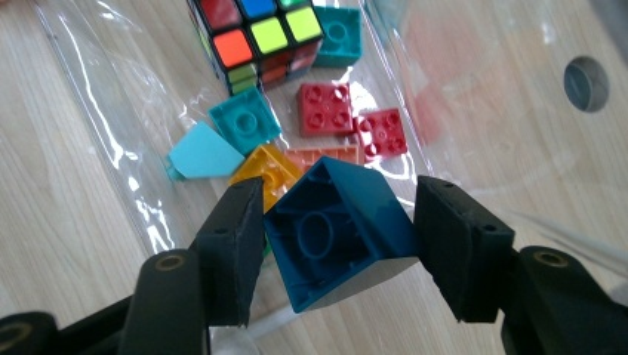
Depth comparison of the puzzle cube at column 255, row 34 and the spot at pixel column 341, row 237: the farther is the puzzle cube at column 255, row 34.
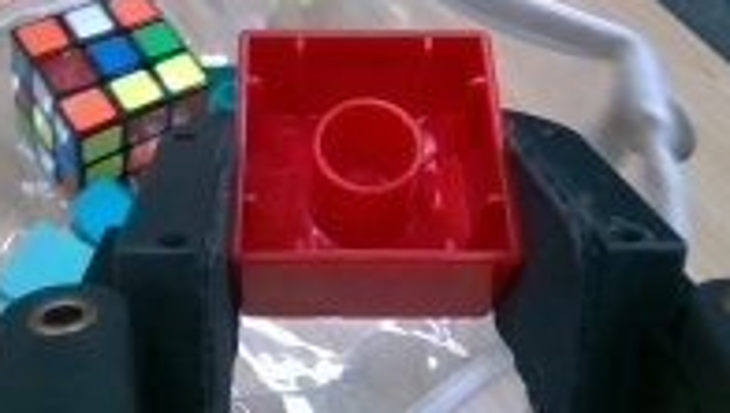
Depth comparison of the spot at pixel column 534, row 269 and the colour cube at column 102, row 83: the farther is the colour cube at column 102, row 83.
